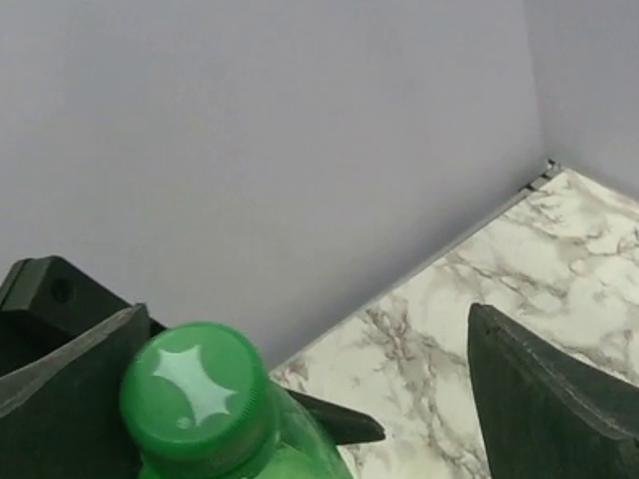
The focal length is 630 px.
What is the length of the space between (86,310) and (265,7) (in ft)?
1.637

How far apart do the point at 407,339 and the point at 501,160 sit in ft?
0.985

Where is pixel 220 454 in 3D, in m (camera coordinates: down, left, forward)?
(0.040, 0.018, 0.118)

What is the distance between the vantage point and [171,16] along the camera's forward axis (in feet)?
1.927

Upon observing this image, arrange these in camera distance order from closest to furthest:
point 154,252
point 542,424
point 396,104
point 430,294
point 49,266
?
1. point 542,424
2. point 49,266
3. point 154,252
4. point 396,104
5. point 430,294

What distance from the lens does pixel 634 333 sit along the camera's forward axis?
69.2cm

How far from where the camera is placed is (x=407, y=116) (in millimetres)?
779

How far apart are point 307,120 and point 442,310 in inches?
11.70

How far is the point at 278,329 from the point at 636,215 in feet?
1.601

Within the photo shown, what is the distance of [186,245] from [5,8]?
0.296 meters

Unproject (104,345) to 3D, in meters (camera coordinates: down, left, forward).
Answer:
(0.020, 0.041, 0.121)

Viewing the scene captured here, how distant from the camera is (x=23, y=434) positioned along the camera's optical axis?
0.090 metres

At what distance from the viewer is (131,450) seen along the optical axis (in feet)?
0.432

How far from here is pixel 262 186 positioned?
2.375 ft

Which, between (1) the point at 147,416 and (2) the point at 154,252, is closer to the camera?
(1) the point at 147,416

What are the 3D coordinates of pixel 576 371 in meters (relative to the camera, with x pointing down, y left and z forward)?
(0.021, -0.040, 0.098)

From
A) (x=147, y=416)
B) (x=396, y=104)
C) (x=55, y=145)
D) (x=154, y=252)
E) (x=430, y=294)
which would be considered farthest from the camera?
(x=430, y=294)

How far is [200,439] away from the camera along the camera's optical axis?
0.116 m

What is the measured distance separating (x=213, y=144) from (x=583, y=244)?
1.568 ft

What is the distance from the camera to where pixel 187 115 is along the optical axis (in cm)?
64.0

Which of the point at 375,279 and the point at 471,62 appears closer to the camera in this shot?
the point at 471,62

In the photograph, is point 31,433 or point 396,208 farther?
point 396,208

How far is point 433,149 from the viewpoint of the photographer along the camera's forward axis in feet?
2.708
